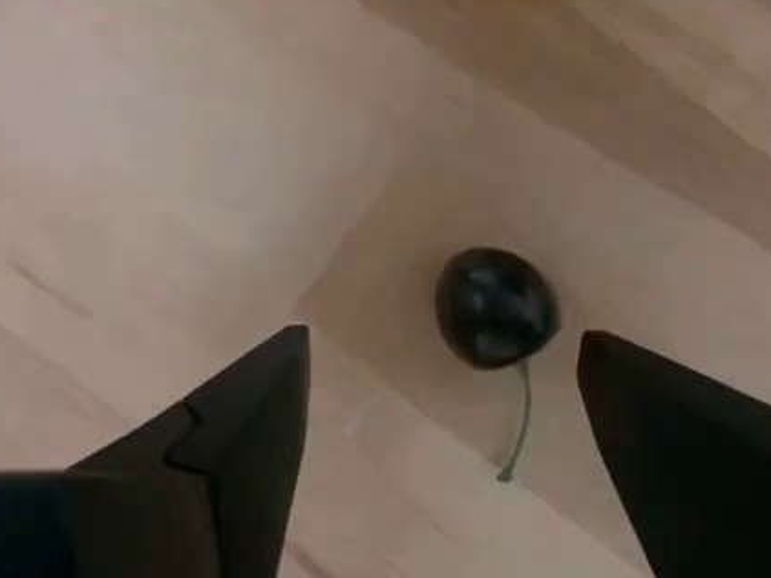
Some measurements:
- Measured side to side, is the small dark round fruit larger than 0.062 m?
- No.
